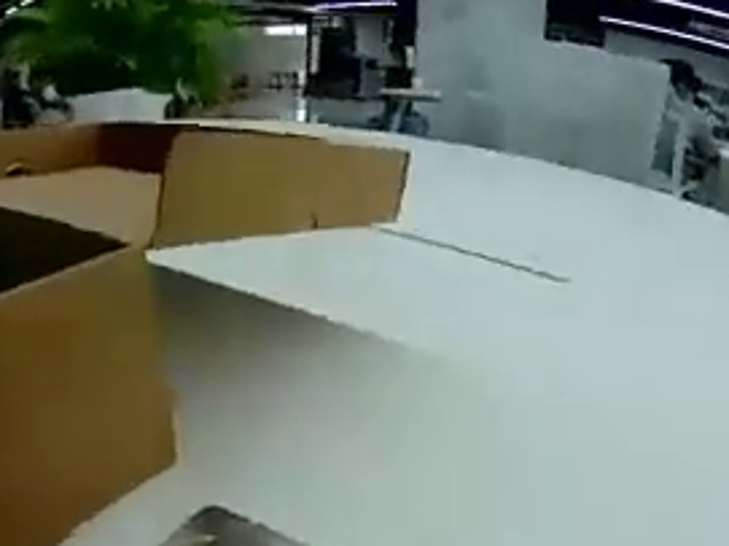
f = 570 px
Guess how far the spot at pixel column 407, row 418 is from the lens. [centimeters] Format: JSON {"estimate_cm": 24.8}
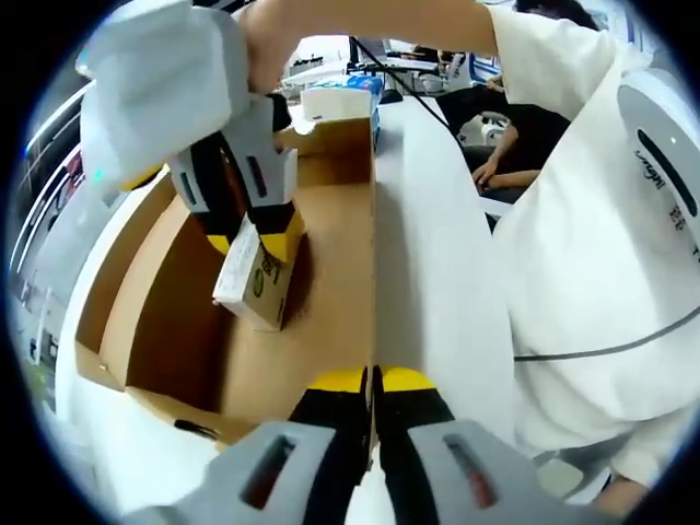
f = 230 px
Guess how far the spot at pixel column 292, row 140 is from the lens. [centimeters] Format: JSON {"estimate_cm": 24.3}
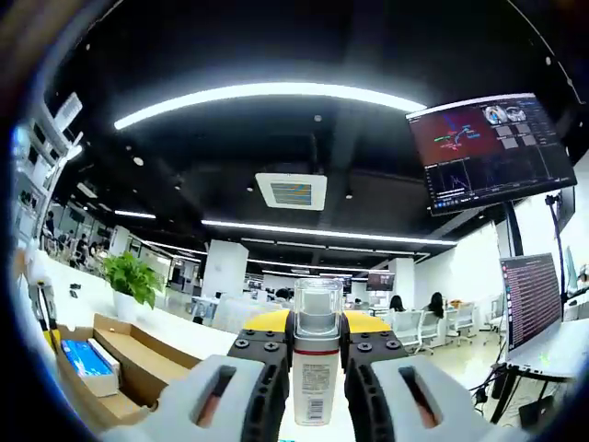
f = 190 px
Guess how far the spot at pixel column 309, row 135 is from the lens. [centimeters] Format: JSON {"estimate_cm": 206.7}
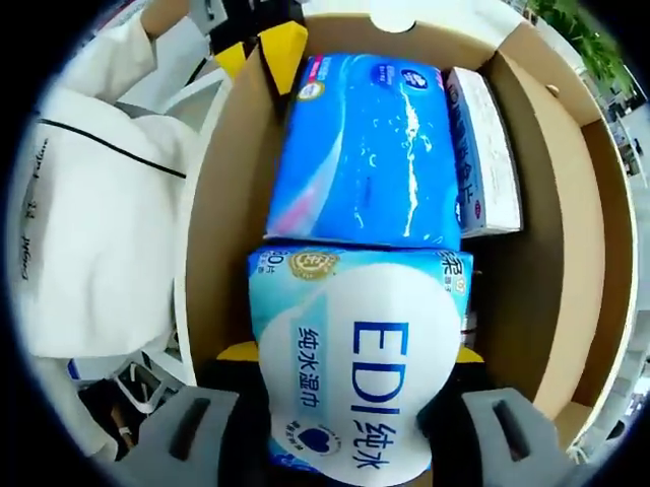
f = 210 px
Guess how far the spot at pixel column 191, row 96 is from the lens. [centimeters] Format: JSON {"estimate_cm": 25.7}
